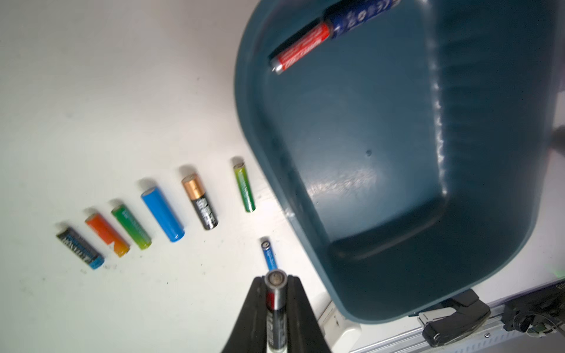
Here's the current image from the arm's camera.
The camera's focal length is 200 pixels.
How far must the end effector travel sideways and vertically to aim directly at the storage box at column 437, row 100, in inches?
I'd say 5.3 in right and 2.5 in up.
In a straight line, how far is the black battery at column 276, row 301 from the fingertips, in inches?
The black battery at column 276, row 301 is 0.6 in away.
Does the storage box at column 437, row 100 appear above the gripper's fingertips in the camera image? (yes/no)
Yes.
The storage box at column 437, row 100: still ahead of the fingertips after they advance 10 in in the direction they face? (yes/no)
no
